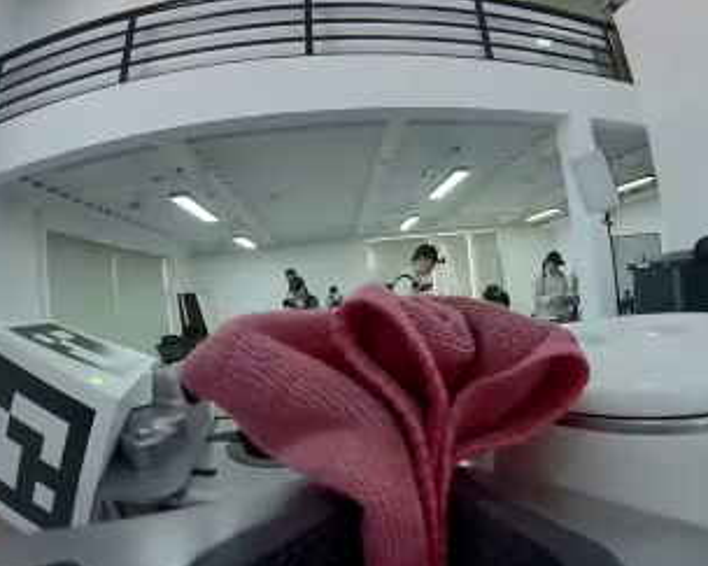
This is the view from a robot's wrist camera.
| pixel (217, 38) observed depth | 2.64 metres |
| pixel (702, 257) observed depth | 1.52 metres |
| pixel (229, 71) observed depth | 2.46 metres |
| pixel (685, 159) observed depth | 2.18 metres |
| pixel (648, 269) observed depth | 2.00 metres |
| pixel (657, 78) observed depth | 2.28 metres |
